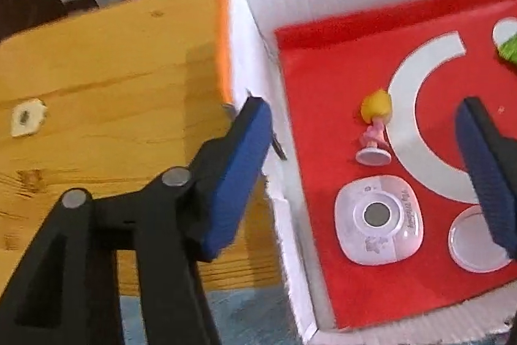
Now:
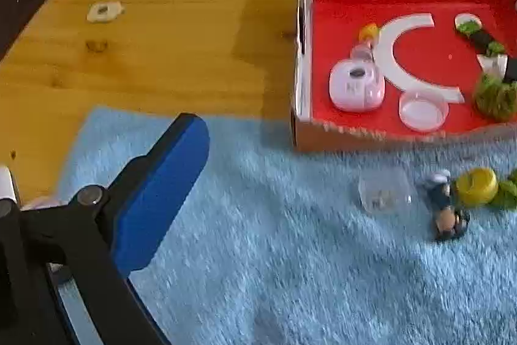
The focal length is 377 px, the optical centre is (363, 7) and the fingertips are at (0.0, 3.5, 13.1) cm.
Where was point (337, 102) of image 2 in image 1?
[356, 259]
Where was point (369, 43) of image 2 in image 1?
[380, 123]
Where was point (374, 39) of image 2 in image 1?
[386, 114]
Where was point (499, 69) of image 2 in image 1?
out of view
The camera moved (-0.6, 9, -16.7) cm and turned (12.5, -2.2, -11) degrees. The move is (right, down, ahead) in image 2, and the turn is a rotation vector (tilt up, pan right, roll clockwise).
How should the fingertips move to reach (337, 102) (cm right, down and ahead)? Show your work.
In image 1: (356, 259)
Lens distortion: too large to triangulate
Depth ≈ 30.5 cm
Right of the camera ≈ -2.1 cm
Down from the camera ≈ 7.9 cm
Offset = (right, down, depth) - fingertips = (-2.1, 7.9, 30.5) - (0.0, 3.5, 13.1) = (-2.1, 4.4, 17.4) cm
Between the fingers? no
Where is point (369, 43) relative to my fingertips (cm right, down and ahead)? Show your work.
In image 1: (380, 123)
Lens distortion: small
Corrected for the turn = (380, 123) rotated by (-12.5, 2.2, 11) degrees = (364, 224)
Shift in y = 224 - 43 = 181 px
Pixels from centre = 224 - 7 = 217 px
Depth = (focal length * move down - pixels from centre * move ahead) / shift = (377 * 9 - 217 * (-16.7)) / 181 = (3393 - (-3623.9)) / 181 = 7016.9 / 181 = 38.8 cm
Right of the camera = (x - centre x) * depth / focal length = (369 - 363) * 38.8 / 377 = 0.6 cm
Down from the camera = (y - centre y) * depth / focal length = (43 - 7) * 38.8 / 377 = 3.7 cm
Offset = (right, down, depth) - fingertips = (0.6, 3.7, 38.8) - (0.0, 3.5, 13.1) = (0.6, 0.2, 25.7) cm
Between the fingers? no
